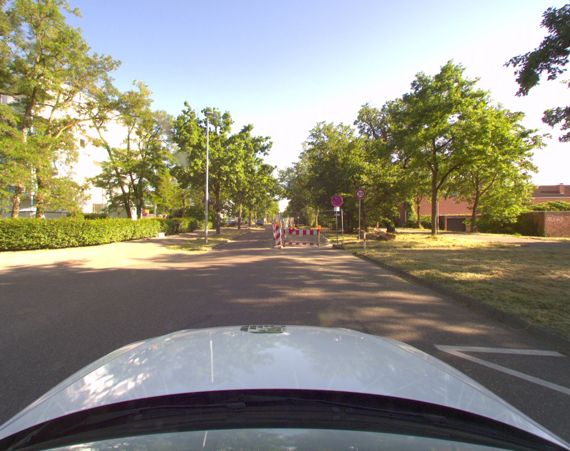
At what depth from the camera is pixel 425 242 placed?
16177mm

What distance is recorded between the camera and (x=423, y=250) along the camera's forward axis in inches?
495

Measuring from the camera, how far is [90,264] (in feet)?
32.5

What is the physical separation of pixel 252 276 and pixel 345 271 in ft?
9.30

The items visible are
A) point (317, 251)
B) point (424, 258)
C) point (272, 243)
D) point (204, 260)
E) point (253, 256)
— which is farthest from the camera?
point (272, 243)

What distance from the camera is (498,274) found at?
7082mm

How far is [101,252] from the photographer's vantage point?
42.2 ft

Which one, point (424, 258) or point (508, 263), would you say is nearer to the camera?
point (508, 263)

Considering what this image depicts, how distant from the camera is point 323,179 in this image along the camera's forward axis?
84.3ft

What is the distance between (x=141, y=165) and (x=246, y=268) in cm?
2256

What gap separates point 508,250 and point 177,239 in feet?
65.1

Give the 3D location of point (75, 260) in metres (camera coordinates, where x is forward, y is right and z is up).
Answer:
(10.58, -8.53, -1.41)

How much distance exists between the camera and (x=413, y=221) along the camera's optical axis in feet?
143

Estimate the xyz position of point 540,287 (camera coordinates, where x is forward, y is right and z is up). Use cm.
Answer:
(588, 486, -117)

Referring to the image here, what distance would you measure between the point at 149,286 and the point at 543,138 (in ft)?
92.4

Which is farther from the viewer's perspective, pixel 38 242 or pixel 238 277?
pixel 38 242

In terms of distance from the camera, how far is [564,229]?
2535 cm

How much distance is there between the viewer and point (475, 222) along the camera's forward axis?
1082 inches

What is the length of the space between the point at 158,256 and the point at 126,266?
108 inches

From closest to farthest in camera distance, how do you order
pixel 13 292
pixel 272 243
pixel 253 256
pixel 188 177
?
pixel 13 292 → pixel 253 256 → pixel 272 243 → pixel 188 177

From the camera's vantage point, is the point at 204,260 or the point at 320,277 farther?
the point at 204,260

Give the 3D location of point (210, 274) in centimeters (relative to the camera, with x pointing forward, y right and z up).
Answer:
(781, -217, -139)

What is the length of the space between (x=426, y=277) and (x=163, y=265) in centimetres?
821
